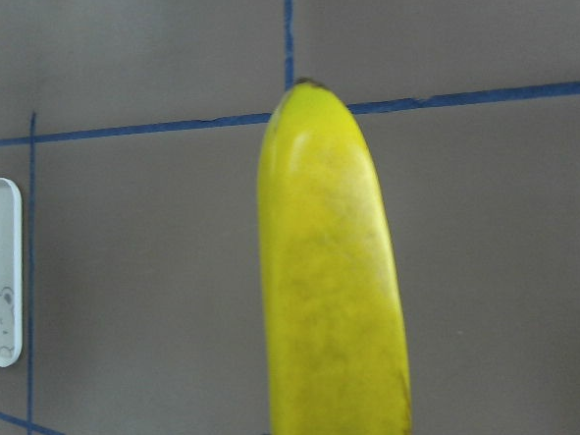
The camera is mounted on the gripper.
What's the depth of the surface at (x=470, y=273) in this frame?
a: 37.8 cm
b: 19.7 cm
c: 10.3 cm
Answer: a
The surface at (x=456, y=233) — depth?
a: 38.3 cm
b: 72.3 cm
c: 136.5 cm
Answer: a
How far does the surface at (x=470, y=273) sit from the surface at (x=245, y=293)?
a: 2.8 cm
b: 5.6 cm
c: 11.2 cm
d: 22.2 cm
Answer: d
What's the z-distance of the surface at (x=425, y=396) from the camera?
a: 60.1 cm
b: 39.3 cm
c: 25.7 cm
d: 92.0 cm
Answer: b
farther from camera: the surface at (x=469, y=255) or the surface at (x=245, y=293)?
a: the surface at (x=469, y=255)
b: the surface at (x=245, y=293)
Answer: b
Let me check the distance from the surface at (x=364, y=81) to the surface at (x=469, y=255).
a: 18.2 cm
b: 36.2 cm
Answer: a
How far would I have to move to get from the surface at (x=456, y=233) to the surface at (x=425, y=396) in a straight line?
a: 39.9 cm
b: 14.4 cm
c: 24.0 cm
Answer: b
i need the depth for the surface at (x=339, y=370)
a: 10.9 cm
b: 7.7 cm
c: 15.6 cm
d: 5.4 cm
Answer: a
